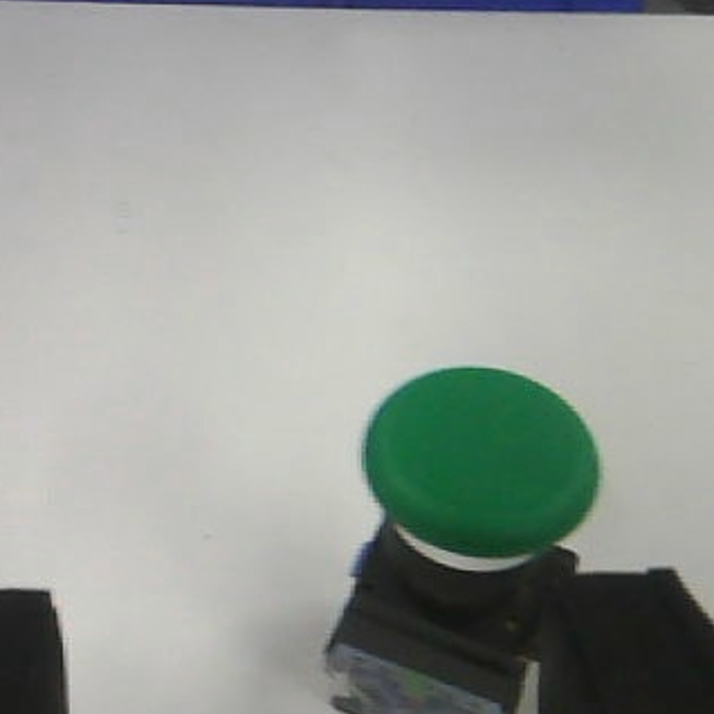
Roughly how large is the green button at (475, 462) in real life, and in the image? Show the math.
Physical size ≈ 3.7 cm
Opposite edges: (364, 462), (598, 462)
Apparent size = 598 - 364 = 234 px
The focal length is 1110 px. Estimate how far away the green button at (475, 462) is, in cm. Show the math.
Distance = focal length · physical size / apparent size = 1110 · 3.7 / 234 = 17.6 cm
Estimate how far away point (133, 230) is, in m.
0.335
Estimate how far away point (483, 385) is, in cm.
18.6
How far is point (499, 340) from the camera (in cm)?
30.3
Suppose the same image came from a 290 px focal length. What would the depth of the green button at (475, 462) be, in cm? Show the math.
Distance = focal length · physical size / apparent size = 290 · 3.7 / 234 = 4.6 cm
